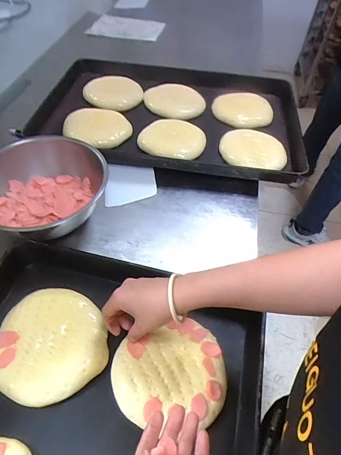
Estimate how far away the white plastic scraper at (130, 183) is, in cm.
66.4
